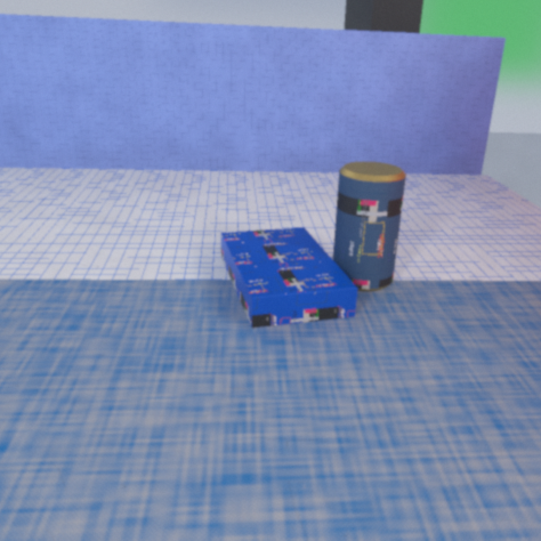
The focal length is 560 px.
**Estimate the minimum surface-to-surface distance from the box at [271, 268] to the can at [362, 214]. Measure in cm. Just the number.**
0.6

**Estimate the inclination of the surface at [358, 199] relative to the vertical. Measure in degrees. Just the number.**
0

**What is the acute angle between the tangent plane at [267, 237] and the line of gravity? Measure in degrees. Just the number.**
90

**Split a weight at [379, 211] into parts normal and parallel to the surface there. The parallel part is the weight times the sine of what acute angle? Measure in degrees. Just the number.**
90

